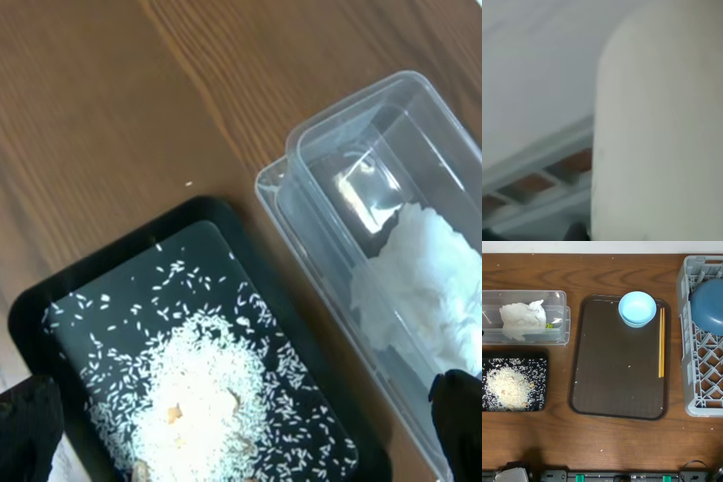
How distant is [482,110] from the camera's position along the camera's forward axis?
0.322m

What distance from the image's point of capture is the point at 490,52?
10.70 inches

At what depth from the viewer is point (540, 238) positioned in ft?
0.858

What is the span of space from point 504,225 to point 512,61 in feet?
0.385

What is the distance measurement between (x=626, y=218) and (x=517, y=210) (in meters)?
0.169

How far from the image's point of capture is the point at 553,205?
0.744 feet

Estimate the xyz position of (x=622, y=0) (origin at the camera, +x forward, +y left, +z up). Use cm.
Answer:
(23.9, -1.3, 7.6)

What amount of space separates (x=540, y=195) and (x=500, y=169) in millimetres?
28

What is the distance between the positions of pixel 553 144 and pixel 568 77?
0.108 metres

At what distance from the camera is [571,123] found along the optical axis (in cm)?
33.4

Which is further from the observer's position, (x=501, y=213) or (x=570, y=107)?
(x=570, y=107)

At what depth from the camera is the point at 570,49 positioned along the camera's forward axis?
0.883 ft

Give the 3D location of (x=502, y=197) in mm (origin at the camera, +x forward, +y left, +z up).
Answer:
(228, 61, -47)

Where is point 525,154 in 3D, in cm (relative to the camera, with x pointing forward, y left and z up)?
(20.7, 4.3, -1.9)

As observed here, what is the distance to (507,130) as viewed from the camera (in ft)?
1.127

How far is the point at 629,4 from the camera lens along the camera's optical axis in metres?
0.241

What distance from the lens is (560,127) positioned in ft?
1.115

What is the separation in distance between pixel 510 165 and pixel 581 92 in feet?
0.356

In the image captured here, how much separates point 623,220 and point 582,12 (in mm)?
190
